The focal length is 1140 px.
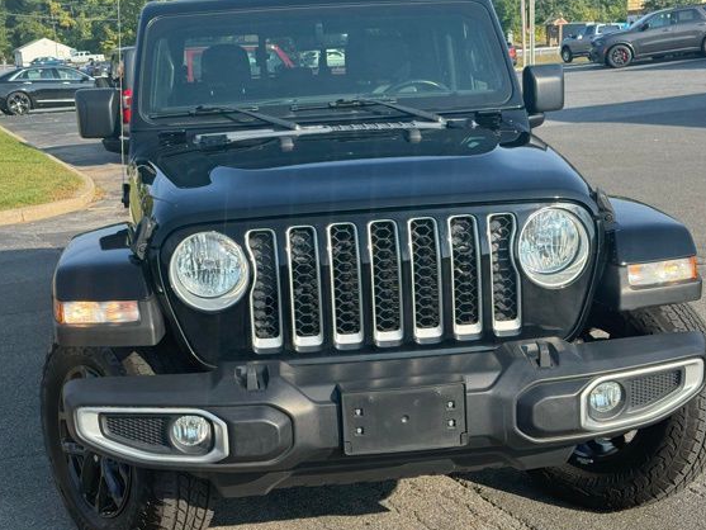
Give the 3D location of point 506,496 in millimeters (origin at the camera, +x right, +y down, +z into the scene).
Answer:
(604, 911, 4493)

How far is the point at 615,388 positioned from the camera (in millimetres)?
3588

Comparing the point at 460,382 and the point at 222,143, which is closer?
the point at 460,382

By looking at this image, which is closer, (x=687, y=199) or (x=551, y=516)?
(x=551, y=516)

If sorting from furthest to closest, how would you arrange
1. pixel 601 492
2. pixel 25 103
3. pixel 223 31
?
1. pixel 25 103
2. pixel 223 31
3. pixel 601 492

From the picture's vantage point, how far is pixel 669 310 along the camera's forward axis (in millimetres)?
4072

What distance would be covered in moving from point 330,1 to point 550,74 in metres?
1.09

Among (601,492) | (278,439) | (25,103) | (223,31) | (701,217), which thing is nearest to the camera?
(278,439)

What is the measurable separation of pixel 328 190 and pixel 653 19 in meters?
37.5

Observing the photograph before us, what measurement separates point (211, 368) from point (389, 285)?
2.13 ft

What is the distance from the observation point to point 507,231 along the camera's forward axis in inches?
143

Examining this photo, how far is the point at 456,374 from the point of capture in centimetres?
344

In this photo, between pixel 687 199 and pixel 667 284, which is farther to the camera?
pixel 687 199

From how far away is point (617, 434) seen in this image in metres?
3.66

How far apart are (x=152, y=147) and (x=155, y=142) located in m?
0.07

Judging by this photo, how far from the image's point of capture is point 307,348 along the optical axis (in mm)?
3634

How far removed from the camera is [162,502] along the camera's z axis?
3787 millimetres

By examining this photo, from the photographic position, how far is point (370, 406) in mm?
3396

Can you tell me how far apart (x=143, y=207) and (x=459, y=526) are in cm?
166

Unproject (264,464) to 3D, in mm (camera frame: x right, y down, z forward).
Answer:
(-268, 603, 3441)

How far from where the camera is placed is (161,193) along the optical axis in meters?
3.94

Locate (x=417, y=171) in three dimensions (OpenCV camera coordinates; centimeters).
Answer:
(21, -31, 375)

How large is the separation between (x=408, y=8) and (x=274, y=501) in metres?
2.36
